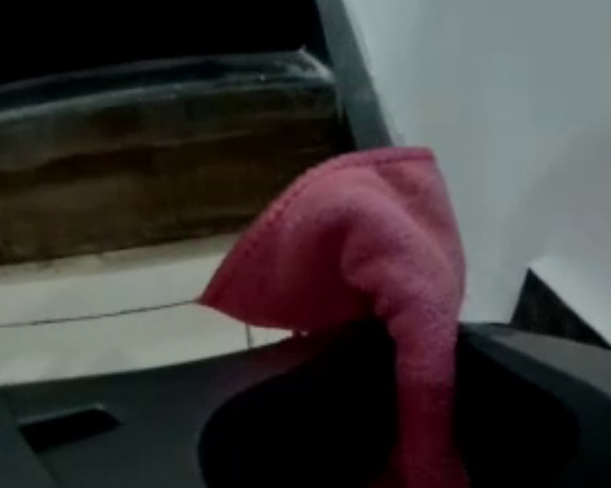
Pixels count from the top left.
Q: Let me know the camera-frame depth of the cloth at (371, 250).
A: About 0.075 metres.
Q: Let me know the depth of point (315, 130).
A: About 0.324 metres.
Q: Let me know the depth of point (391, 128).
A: About 0.255 metres.
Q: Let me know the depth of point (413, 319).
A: About 0.075 metres.
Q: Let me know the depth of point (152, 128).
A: About 0.301 metres.
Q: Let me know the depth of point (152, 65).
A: About 0.451 metres.
